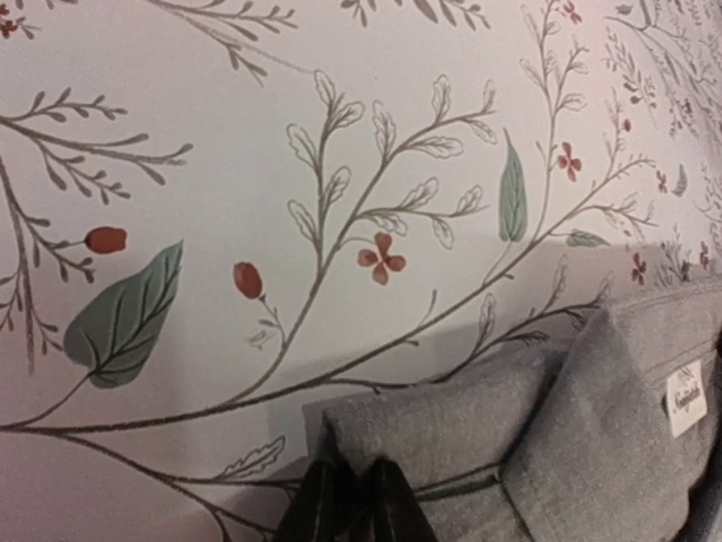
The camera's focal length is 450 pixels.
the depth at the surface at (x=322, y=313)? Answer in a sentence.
In camera coordinates, the surface at (x=322, y=313) has a depth of 10.0 centimeters.
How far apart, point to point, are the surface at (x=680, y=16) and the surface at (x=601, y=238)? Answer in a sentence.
The segment joining the surface at (x=680, y=16) and the surface at (x=601, y=238) has a length of 24.6 centimeters.
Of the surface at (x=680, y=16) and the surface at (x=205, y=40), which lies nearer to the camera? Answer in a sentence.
Checking the surface at (x=680, y=16) against the surface at (x=205, y=40), the one with less depth is the surface at (x=205, y=40).
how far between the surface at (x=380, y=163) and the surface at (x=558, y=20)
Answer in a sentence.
The surface at (x=558, y=20) lies at a distance from the surface at (x=380, y=163) of about 11.6 centimeters.
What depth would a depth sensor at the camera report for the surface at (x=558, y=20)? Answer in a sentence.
The surface at (x=558, y=20) lies at roughly 15.2 centimeters from the camera.
